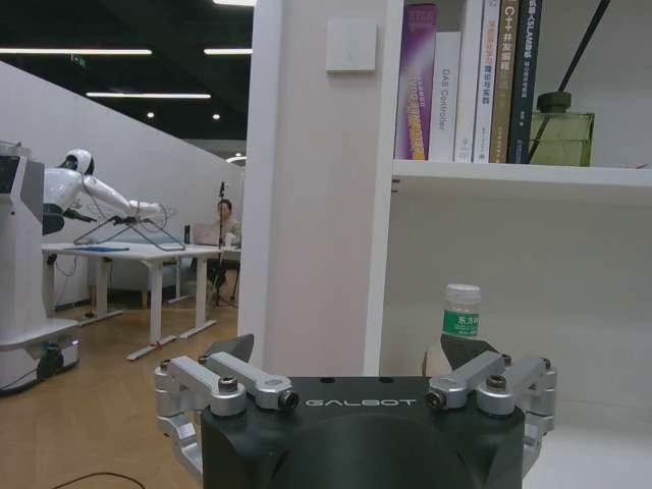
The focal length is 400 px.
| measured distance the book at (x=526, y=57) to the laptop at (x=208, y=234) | 171.3in |
